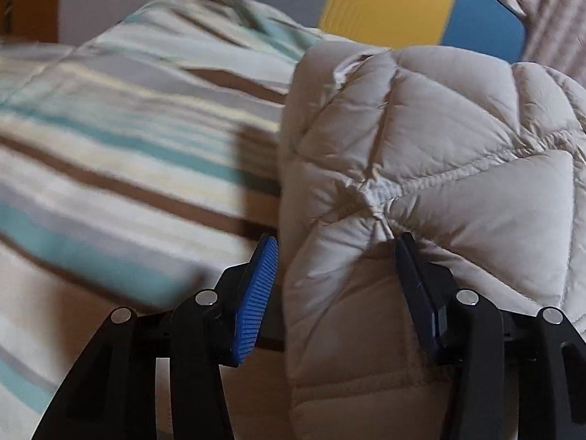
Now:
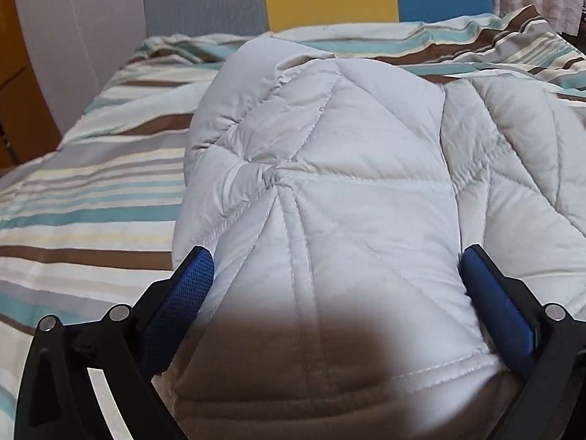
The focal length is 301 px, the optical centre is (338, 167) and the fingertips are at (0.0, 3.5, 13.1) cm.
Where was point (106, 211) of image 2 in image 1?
[175, 154]
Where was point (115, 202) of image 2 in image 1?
[187, 148]
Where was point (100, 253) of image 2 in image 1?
[175, 201]
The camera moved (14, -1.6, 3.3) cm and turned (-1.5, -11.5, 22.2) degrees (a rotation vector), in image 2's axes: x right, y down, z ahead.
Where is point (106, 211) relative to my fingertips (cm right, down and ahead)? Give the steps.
Same point in image 1: (175, 154)
Lens distortion: too large to triangulate
Depth ≈ 22.9 cm
Right of the camera ≈ -23.0 cm
Down from the camera ≈ 4.4 cm
Offset = (right, down, depth) − fingertips = (-23.0, 4.4, 22.9) − (0.0, 3.5, 13.1) = (-23.0, 0.9, 9.8) cm
Between the fingers? no
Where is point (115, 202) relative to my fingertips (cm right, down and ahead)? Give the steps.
Same point in image 1: (187, 148)
Lens distortion: too large to triangulate
Depth ≈ 23.7 cm
Right of the camera ≈ -22.3 cm
Down from the camera ≈ 3.5 cm
Offset = (right, down, depth) − fingertips = (-22.3, 3.5, 23.7) − (0.0, 3.5, 13.1) = (-22.3, 0.0, 10.6) cm
Between the fingers? no
